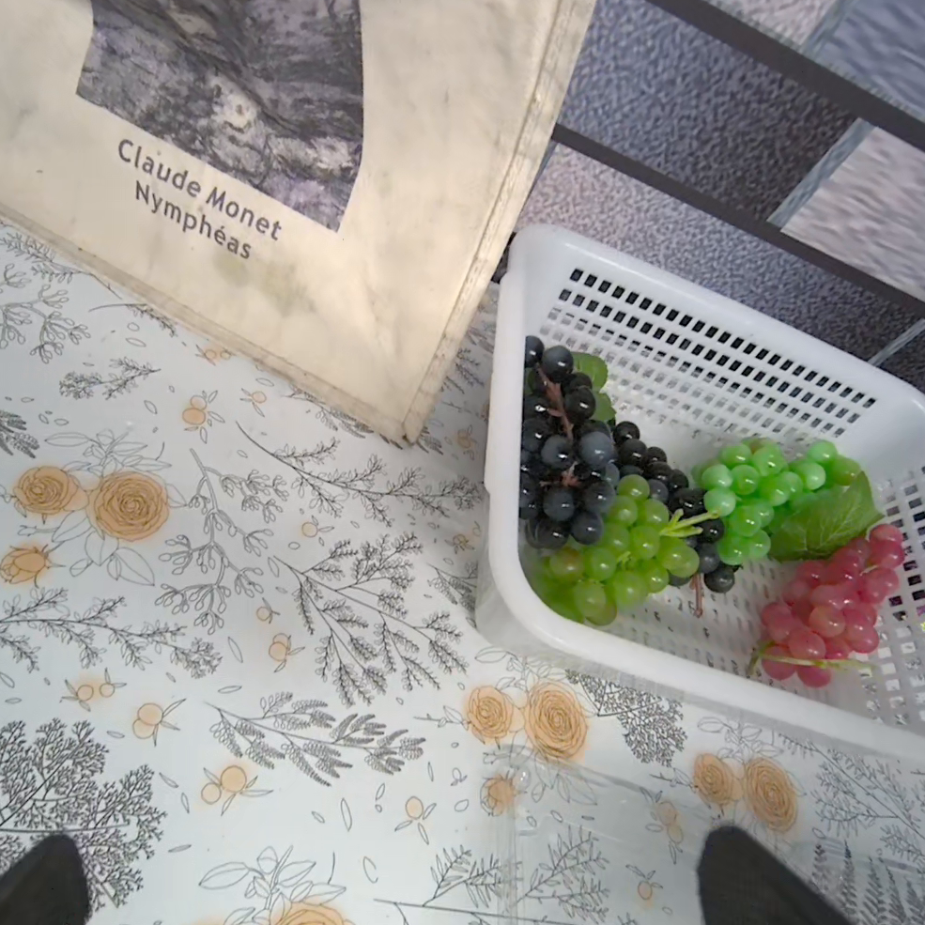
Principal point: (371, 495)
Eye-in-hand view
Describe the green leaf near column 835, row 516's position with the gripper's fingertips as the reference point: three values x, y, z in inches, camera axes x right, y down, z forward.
(11.9, -1.6, 13.0)
